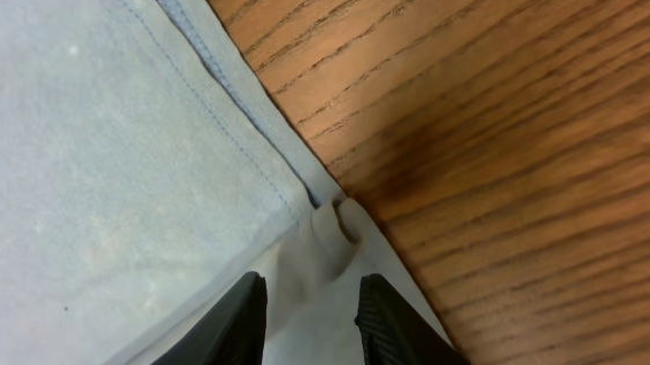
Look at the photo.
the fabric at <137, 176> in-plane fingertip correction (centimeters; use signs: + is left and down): (7, 0)
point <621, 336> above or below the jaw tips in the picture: below
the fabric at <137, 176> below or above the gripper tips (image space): above
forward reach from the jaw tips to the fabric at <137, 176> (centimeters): 5
